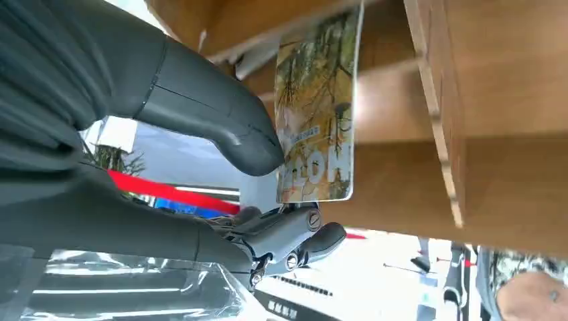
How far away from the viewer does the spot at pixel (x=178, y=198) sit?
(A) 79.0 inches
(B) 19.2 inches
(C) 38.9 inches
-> (C) 38.9 inches
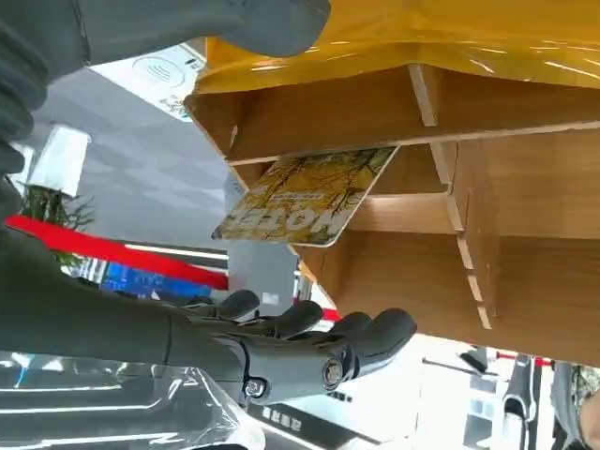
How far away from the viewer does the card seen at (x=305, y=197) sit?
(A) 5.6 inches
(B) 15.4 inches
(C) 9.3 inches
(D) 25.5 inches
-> (A) 5.6 inches
